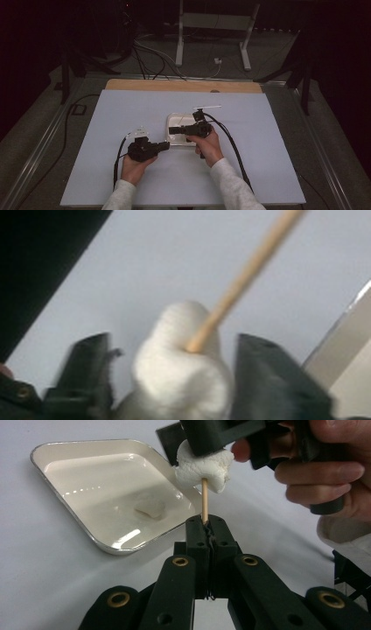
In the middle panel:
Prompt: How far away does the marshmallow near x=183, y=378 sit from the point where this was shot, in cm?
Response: 9.1 centimeters.

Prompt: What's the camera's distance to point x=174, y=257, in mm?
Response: 330 millimeters.

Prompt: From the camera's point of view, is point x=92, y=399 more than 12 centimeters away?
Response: No.

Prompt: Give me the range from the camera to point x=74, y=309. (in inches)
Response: 15.6 inches.

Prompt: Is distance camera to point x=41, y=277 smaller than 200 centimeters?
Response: Yes.

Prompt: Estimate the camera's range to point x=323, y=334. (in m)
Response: 0.213 meters.

